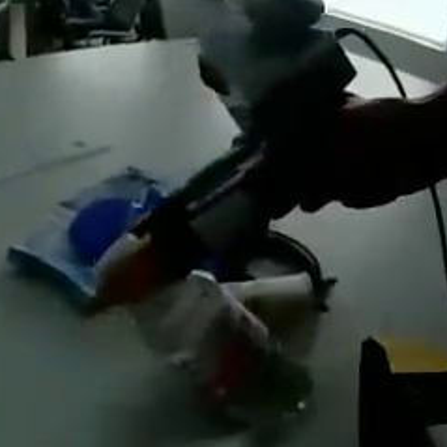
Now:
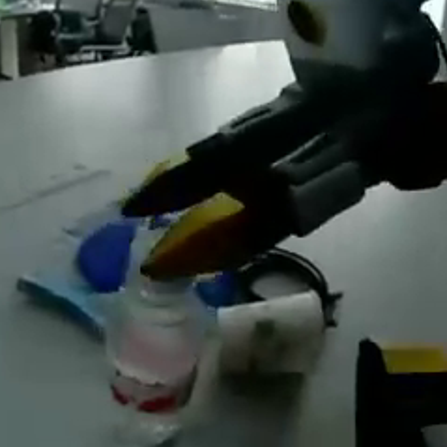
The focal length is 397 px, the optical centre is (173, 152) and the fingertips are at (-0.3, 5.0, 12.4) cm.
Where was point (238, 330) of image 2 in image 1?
[227, 306]
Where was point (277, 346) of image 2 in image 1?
[266, 324]
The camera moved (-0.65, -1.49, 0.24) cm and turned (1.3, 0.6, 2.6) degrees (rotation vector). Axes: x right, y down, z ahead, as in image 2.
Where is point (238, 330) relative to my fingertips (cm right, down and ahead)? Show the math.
Same point in image 1: (227, 306)
Lens distortion: too large to triangulate
Estimated depth ~ 30.0 cm
Right of the camera ~ 5.3 cm
Down from the camera ~ 14.6 cm
From the fingertips = (right, down, depth) - fingertips = (5.3, 14.6, 30.0) - (-0.3, 5.0, 12.4) = (5.6, 9.6, 17.6) cm
Between the fingers? no
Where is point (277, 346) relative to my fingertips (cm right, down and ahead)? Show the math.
Same point in image 1: (266, 324)
Lens distortion: too large to triangulate
Estimated depth ~ 29.3 cm
Right of the camera ~ 8.7 cm
Down from the camera ~ 16.2 cm
From the fingertips = (right, down, depth) - fingertips = (8.7, 16.2, 29.3) - (-0.3, 5.0, 12.4) = (9.0, 11.2, 16.9) cm
Between the fingers? no
